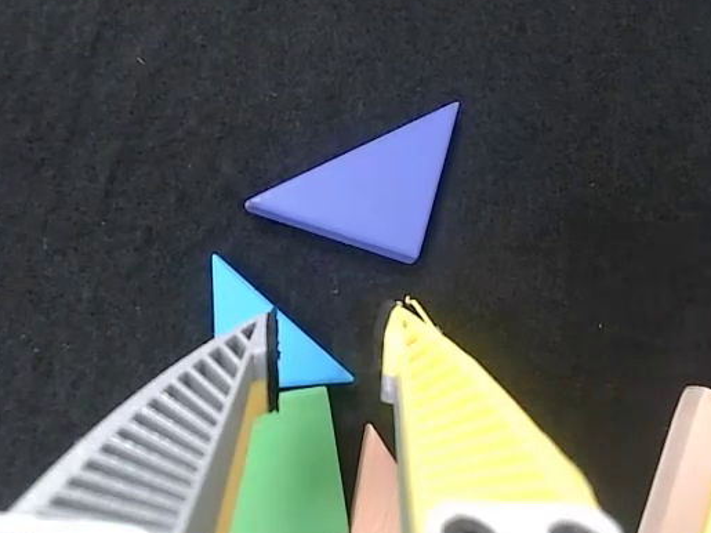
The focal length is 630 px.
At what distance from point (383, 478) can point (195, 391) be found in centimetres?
6.6

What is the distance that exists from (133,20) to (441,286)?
11.6 centimetres

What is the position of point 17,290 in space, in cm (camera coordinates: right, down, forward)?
(-8.6, 0.6, 15.5)

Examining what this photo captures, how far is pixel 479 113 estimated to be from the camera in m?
0.185

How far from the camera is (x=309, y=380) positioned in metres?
0.155

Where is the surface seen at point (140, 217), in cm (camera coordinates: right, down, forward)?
(-5.7, -1.3, 16.4)

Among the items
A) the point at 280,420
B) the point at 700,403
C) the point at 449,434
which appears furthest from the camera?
the point at 700,403

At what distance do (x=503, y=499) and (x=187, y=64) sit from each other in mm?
140

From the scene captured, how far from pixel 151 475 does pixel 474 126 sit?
136 millimetres

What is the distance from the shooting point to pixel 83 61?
0.170 m

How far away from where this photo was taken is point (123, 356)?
0.156 metres

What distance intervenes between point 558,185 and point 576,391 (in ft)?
0.187

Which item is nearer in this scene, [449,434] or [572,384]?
[449,434]

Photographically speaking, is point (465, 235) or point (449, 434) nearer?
point (449, 434)

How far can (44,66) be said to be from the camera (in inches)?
6.59

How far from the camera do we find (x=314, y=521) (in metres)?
0.148

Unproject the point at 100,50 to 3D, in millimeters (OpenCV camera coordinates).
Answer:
(-72, -61, 171)

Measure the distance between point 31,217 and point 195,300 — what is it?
4.8 centimetres

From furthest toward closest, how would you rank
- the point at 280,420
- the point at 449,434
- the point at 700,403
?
the point at 700,403, the point at 280,420, the point at 449,434

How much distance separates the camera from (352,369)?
0.165 metres

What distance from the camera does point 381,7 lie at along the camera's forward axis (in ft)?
0.615

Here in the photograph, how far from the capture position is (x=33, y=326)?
15.4 cm

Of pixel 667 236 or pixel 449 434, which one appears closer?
pixel 449 434
